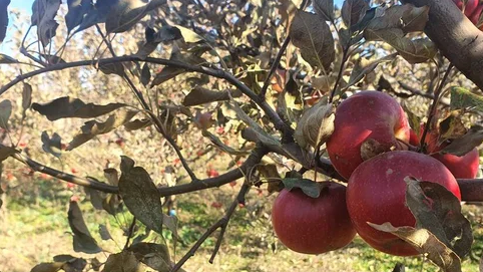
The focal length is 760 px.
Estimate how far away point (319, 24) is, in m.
0.540
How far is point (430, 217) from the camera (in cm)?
44.1
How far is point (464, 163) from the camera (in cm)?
59.5
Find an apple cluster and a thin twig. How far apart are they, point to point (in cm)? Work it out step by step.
Apple cluster: at (368, 178), depth: about 49.8 cm
Thin twig: at (149, 110), depth: about 68.9 cm
Difference in the image plane: about 17.4 cm
Depth difference = 68.9 - 49.8 = 19.1 cm
Distance = sqrt(difference in the image plane^2 + depth difference^2) = sqrt(17.4^2 + 19.1^2) = 25.8 cm
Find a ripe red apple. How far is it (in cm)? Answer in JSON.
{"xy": [391, 195], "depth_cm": 48.9}
